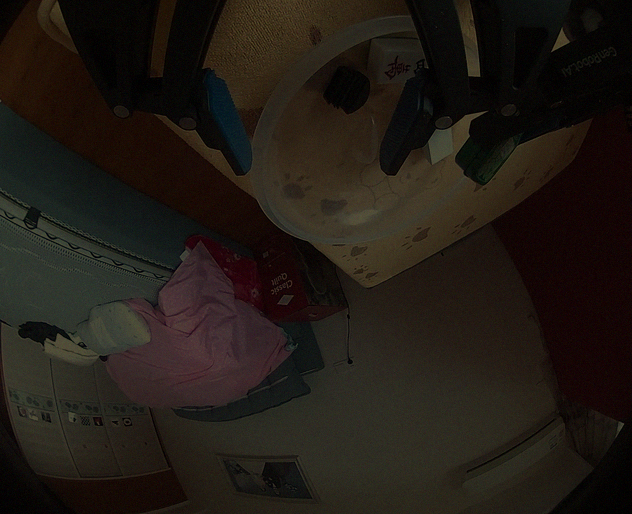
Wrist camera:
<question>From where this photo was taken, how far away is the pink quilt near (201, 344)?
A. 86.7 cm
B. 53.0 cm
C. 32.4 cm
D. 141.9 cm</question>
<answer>A</answer>
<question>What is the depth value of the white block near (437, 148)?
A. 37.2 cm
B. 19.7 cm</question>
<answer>B</answer>
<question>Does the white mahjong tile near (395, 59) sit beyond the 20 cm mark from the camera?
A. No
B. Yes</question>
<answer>A</answer>
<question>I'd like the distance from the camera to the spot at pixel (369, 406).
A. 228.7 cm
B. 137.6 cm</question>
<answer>B</answer>
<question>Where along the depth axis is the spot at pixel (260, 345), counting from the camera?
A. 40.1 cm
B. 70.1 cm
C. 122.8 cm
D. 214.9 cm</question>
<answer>C</answer>
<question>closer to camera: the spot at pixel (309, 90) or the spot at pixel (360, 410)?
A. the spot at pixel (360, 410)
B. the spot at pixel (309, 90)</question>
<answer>B</answer>
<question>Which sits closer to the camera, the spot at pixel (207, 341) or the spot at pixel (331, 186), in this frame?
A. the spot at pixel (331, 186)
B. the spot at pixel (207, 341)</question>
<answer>A</answer>
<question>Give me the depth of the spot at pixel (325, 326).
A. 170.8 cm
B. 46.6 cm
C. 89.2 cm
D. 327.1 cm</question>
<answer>A</answer>
